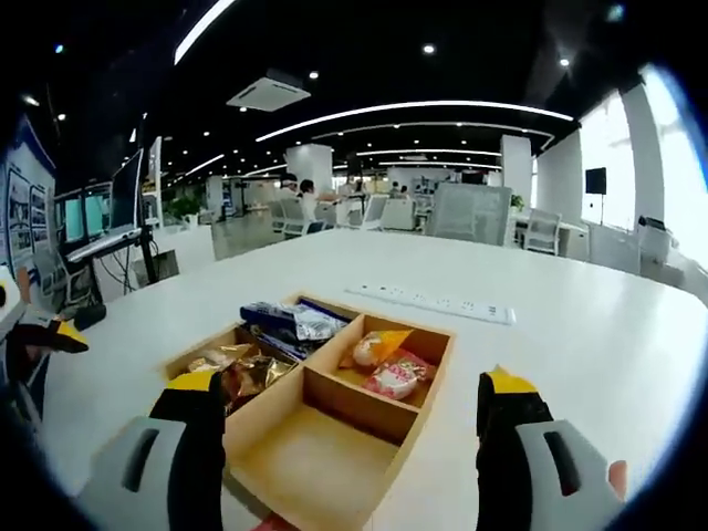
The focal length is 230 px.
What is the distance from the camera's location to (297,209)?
306.8cm

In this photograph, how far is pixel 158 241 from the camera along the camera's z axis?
1.365 metres

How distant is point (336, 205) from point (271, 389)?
351.8cm

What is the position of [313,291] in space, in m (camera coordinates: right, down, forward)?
(-0.069, 0.039, 0.416)

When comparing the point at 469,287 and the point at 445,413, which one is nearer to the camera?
the point at 445,413

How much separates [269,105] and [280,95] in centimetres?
37.6

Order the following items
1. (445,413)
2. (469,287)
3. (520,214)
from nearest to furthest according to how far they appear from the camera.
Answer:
(445,413), (469,287), (520,214)

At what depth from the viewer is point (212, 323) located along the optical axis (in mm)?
303

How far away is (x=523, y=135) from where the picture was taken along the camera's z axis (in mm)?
3487

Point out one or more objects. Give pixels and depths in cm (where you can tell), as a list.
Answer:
- wooden box [332,408]: 16.3 cm
- long white strip [431,301]: 36.8 cm
- wall [24,210]

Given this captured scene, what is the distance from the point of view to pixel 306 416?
162 mm

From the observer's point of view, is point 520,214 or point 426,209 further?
point 426,209

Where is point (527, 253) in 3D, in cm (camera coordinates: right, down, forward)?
(63.3, -5.7, 66.8)

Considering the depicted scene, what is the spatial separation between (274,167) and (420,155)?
343.1cm

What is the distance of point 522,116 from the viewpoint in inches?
113.13

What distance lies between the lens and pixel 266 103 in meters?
2.677

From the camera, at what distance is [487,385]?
0.082m

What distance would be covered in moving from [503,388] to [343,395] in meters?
0.114
